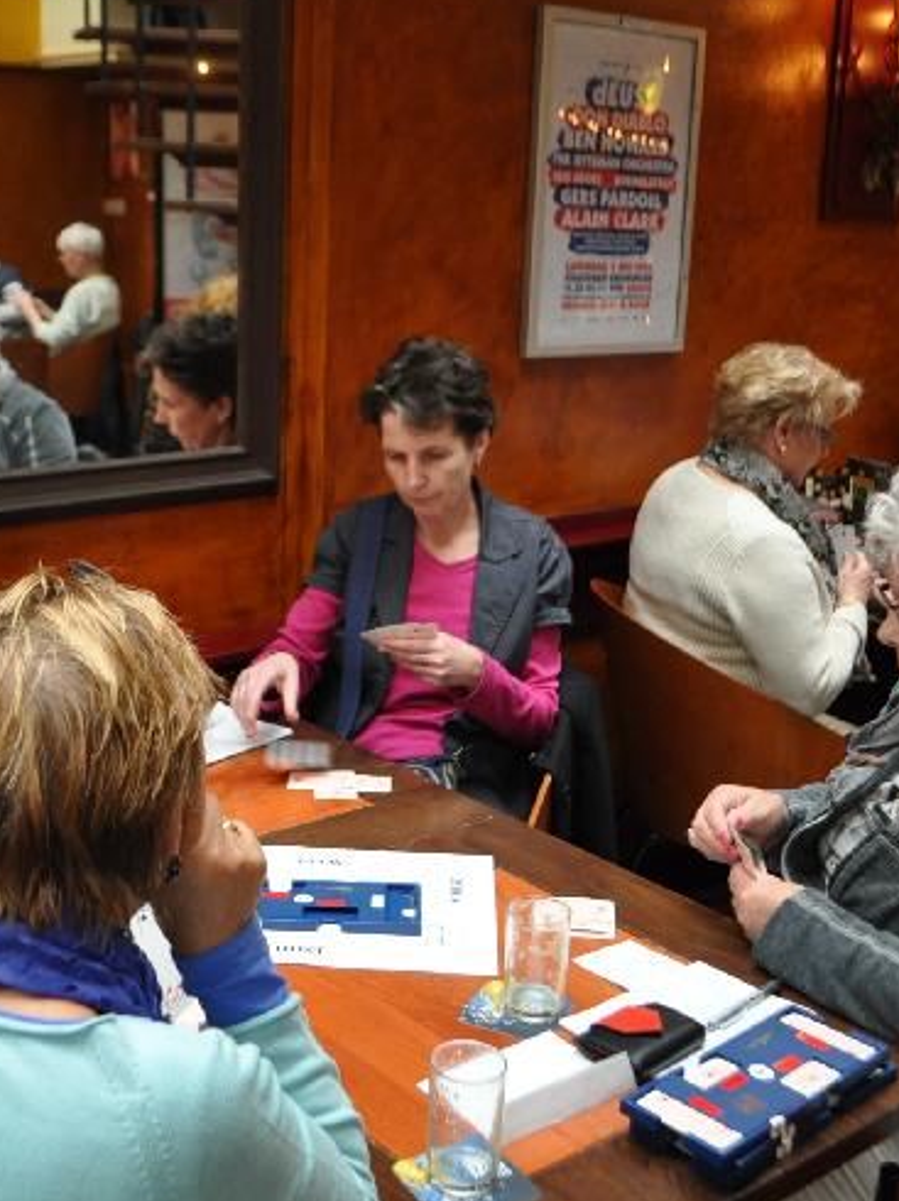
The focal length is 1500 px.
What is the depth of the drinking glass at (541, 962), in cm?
177.2
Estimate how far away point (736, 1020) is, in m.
1.76
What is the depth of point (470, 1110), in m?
1.46
